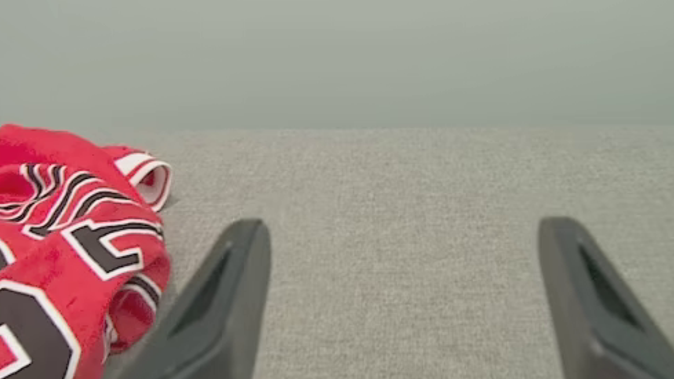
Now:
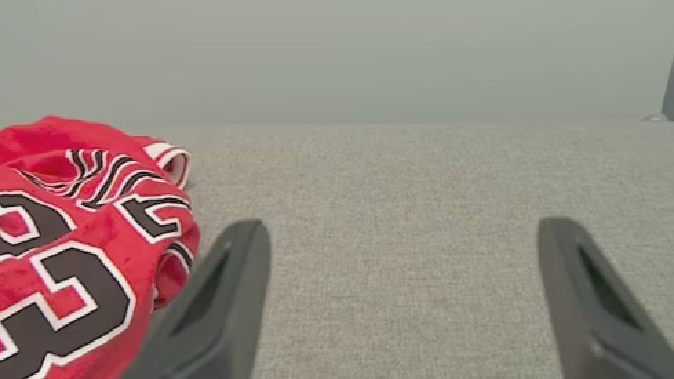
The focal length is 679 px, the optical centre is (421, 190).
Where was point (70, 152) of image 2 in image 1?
[25, 167]
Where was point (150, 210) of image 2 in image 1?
[106, 238]
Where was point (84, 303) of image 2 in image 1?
[15, 358]
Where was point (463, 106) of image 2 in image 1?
[484, 106]
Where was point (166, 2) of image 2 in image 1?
out of view
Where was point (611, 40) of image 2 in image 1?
[644, 34]
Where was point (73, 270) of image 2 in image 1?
[4, 316]
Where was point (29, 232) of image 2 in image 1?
out of view
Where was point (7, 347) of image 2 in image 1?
out of view
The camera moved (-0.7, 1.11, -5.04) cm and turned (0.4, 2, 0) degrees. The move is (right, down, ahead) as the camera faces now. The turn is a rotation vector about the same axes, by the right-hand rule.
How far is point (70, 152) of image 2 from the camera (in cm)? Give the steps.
In image 1: (25, 167)
Lens distortion: small
Corrected for the turn = (25, 167) rotated by (-0.4, -2, 0) degrees = (-7, 171)
Disparity in x = -7 - 70 = -77 px
Pixels from centre = -7 - 421 = -428 px
Depth = (focal length × move right - pixels from centre × move ahead) / disparity = (679 × (-0.7) - (-428) × (-5.04)) / (-77) = (-475.3 - 2157.12) / (-77) = -2632.42 / (-77) = 34.2 cm
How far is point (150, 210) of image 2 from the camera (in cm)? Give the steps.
In image 1: (106, 238)
Lens distortion: small
Corrected for the turn = (106, 238) rotated by (-0.4, -2, 0) degrees = (77, 244)
Disparity in x = 77 - 150 = -73 px
Pixels from centre = 77 - 421 = -344 px
Depth = (focal length × move right - pixels from centre × move ahead) / disparity = (679 × (-0.7) - (-344) × (-5.04)) / (-73) = (-475.3 - 1733.76) / (-73) = -2209.06 / (-73) = 30.3 cm
